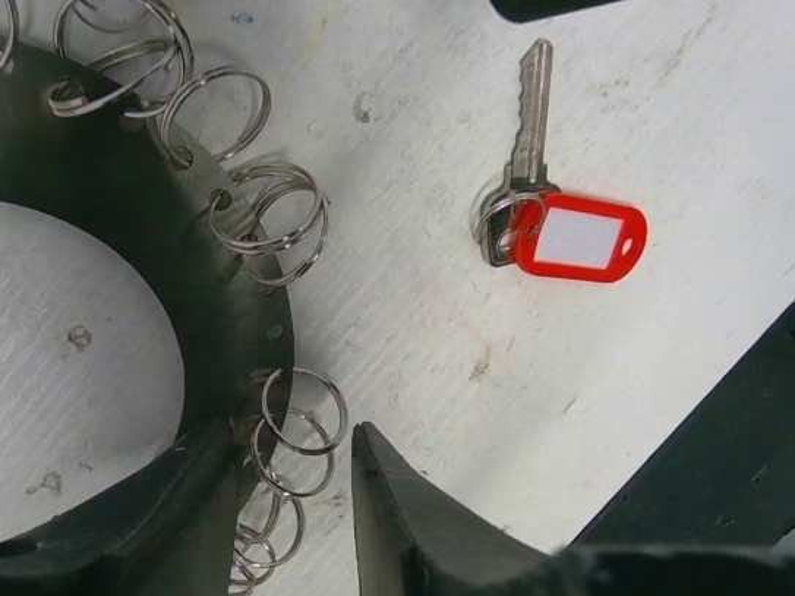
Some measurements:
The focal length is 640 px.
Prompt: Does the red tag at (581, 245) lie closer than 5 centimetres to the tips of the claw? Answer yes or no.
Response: No

